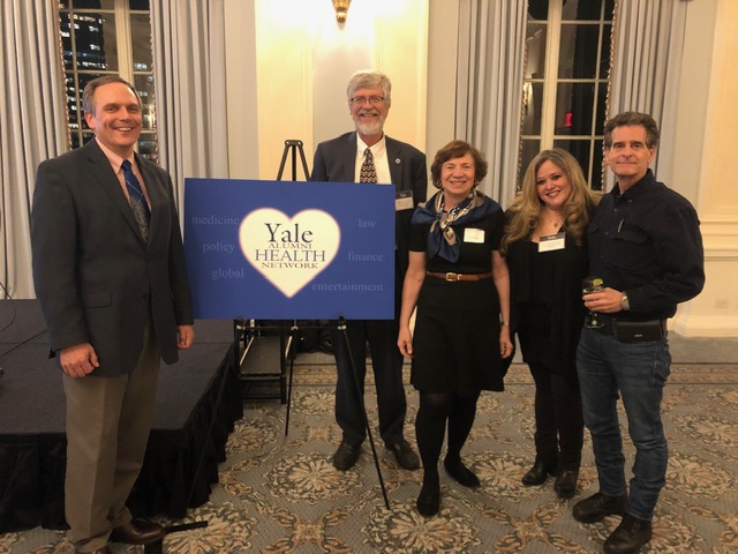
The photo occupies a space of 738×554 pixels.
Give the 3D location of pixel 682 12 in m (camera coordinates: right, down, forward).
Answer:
(2.60, -2.20, 4.46)

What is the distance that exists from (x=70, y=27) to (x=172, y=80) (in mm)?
1262

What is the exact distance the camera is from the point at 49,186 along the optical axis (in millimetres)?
1513

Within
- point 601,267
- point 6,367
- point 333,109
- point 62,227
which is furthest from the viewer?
point 333,109

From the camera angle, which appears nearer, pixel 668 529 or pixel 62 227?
pixel 62 227

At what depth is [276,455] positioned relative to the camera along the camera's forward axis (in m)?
2.61

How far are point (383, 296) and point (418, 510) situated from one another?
34.6 inches

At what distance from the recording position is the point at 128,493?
6.17 feet

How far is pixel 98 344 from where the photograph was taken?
63.4 inches

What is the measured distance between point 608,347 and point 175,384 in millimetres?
1852

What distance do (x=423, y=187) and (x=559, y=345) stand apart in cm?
93

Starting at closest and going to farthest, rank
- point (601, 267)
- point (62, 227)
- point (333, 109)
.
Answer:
point (62, 227)
point (601, 267)
point (333, 109)

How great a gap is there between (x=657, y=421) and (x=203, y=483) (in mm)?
1728

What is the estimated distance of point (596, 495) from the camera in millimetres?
2115

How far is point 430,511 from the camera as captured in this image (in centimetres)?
211

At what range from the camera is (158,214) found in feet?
5.65

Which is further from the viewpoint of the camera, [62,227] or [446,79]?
[446,79]

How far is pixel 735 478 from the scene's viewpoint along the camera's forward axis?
7.92ft

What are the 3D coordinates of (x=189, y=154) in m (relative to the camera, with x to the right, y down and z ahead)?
(-1.53, -1.05, 4.59)

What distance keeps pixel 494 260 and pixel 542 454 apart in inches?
37.2

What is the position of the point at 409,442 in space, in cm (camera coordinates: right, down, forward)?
(21, 84, 272)

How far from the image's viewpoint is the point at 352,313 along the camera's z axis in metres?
2.06

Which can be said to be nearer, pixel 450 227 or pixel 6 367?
pixel 450 227
